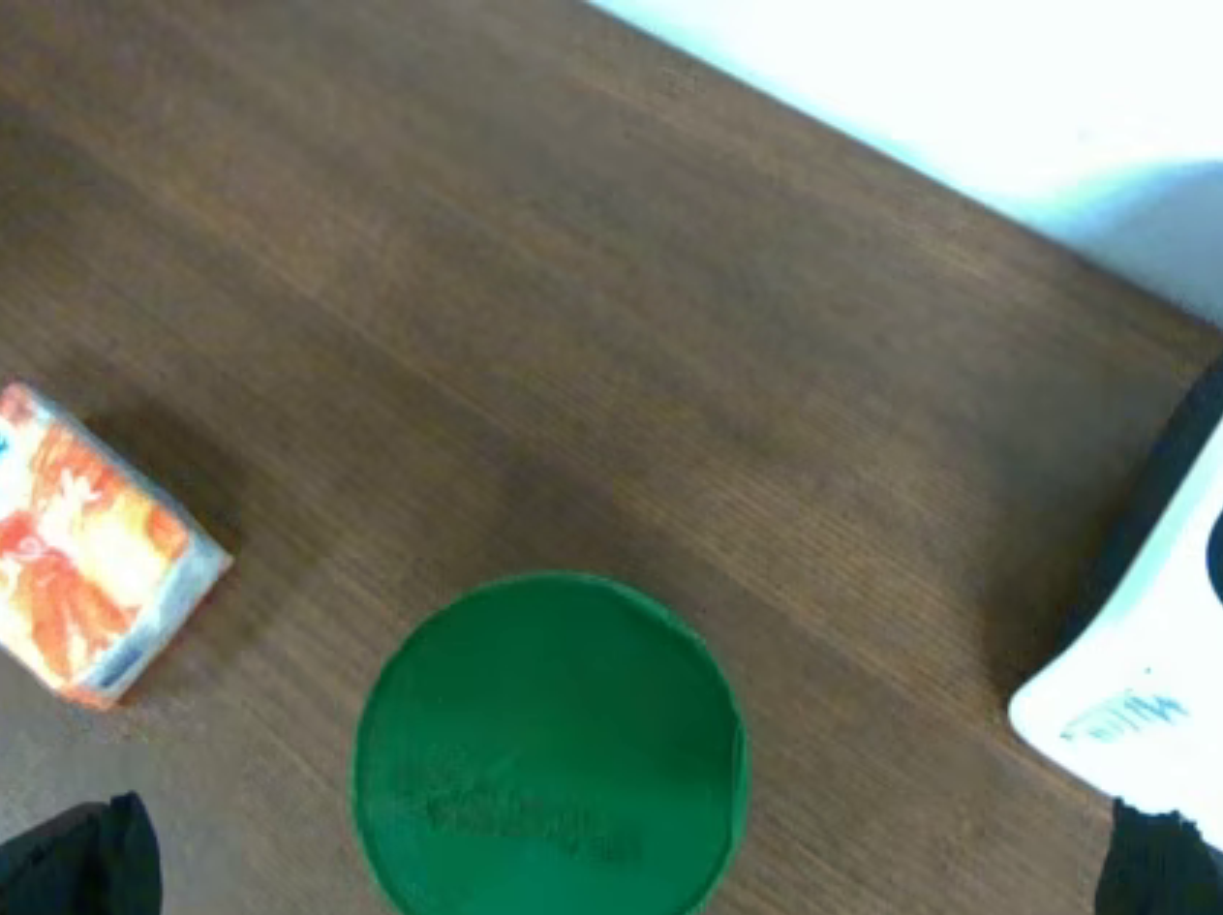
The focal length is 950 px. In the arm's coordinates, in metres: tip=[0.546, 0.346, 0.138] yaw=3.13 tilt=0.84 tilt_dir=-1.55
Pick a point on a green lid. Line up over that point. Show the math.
Green lid: pixel (550, 750)
Going straight down, the gripper lands at: (616, 888)
Offset right in the picture ≈ -0.011 m
Offset up in the picture ≈ 0.021 m
Picture right, in the arm's axes = (cos(yaw), sin(yaw)) = (cos(3.13), sin(3.13)) = (-1.000, 0.012)
Picture up, in the arm's axes = (-sin(yaw), cos(yaw)) = (-0.012, -1.000)
Move = offset right × picture right + offset up × picture up = -0.011 × (-1.000, 0.012) + 0.021 × (-0.012, -1.000) = (0.011, -0.021) m
New position = tip + move = (0.546, 0.346) + (0.011, -0.021) = (0.557, 0.325) m
Length of the move = √(0.011² + (-0.021)²) = 0.024 m
Already lined up (within 0.02 m)? 0.024 ≥ 0.02, so no
